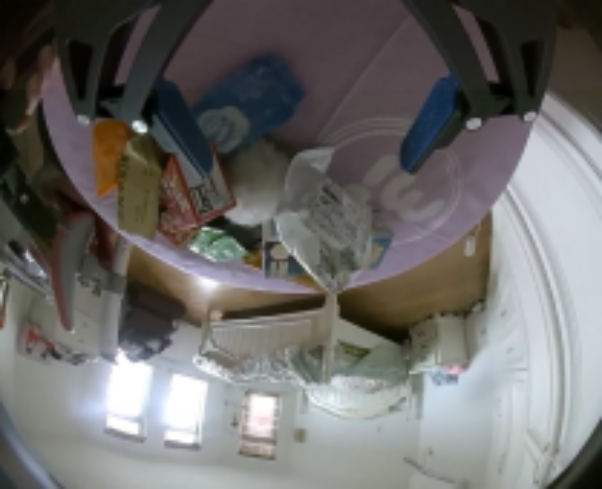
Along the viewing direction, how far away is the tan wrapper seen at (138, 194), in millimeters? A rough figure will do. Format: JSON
{"answer_mm": 176}
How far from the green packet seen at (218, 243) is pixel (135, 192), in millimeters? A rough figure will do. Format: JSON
{"answer_mm": 102}
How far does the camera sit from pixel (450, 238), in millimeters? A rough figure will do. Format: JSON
{"answer_mm": 236}
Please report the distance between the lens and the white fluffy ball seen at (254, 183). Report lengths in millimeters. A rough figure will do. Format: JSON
{"answer_mm": 159}
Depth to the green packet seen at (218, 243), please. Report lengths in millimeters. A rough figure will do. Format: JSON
{"answer_mm": 224}
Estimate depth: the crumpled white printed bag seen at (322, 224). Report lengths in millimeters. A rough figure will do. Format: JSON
{"answer_mm": 136}
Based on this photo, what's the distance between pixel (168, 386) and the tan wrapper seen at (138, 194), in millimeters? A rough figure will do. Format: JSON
{"answer_mm": 3865}
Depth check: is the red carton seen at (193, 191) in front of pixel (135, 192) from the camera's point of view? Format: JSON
{"answer": true}
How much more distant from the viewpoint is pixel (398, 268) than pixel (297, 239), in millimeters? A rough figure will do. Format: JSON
{"answer_mm": 161}
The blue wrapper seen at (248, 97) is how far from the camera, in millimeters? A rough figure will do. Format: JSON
{"answer_mm": 133}
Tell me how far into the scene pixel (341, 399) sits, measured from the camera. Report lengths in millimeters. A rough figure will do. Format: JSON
{"answer_mm": 2921}
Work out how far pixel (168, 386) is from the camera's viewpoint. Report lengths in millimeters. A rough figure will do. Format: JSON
{"answer_mm": 2534}
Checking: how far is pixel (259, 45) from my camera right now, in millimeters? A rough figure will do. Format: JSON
{"answer_mm": 108}
